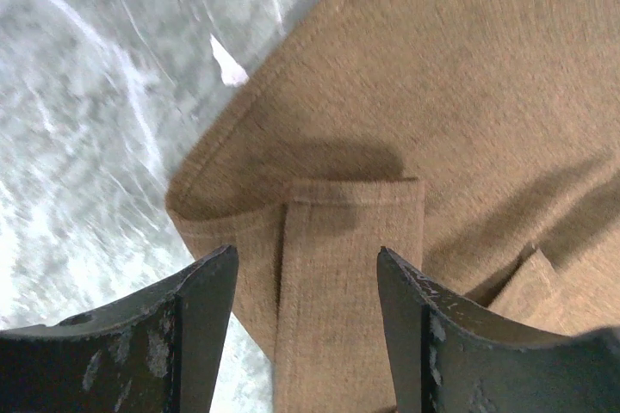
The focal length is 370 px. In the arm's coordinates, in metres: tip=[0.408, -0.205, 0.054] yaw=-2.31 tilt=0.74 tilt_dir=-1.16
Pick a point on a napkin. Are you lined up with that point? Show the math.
Napkin: at (474, 129)
Where the gripper would land if lowered vertically: (289, 234)
Gap right in the picture ≈ 0.110 m
Gap up in the picture ≈ 0.049 m
Picture right, in the arm's axes = (cos(yaw), sin(yaw)) = (cos(-2.31), sin(-2.31)) = (-0.674, -0.739)
Picture up, in the arm's axes = (-sin(yaw), cos(yaw)) = (0.739, -0.674)
Move = gap right × picture right + gap up × picture up = 0.110 × (-0.674, -0.739) + 0.049 × (0.739, -0.674) = (-0.038, -0.114) m
Target = tip + move = (0.408, -0.205) + (-0.038, -0.114) = (0.370, -0.319) m
Distance to move = √((-0.038)² + (-0.114)²) = 0.120 m
Lined up (within 0.02 m)? 0.120 ≥ 0.02, so no
